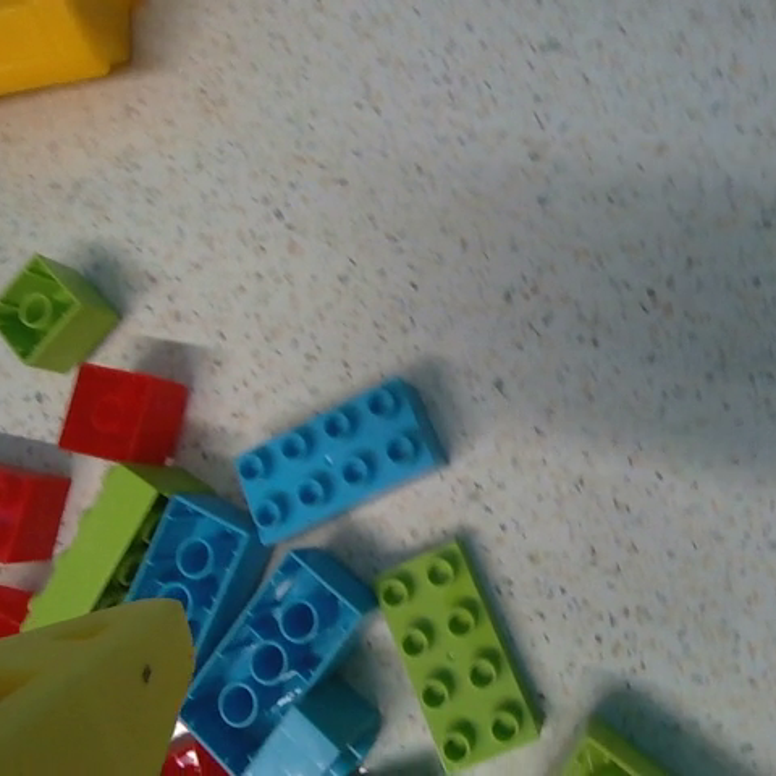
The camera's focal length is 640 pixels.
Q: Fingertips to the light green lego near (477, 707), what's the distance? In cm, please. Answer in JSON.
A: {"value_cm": 11.4}
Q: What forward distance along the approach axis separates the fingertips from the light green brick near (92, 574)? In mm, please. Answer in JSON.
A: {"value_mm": 87}
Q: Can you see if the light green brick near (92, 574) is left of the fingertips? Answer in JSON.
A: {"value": true}
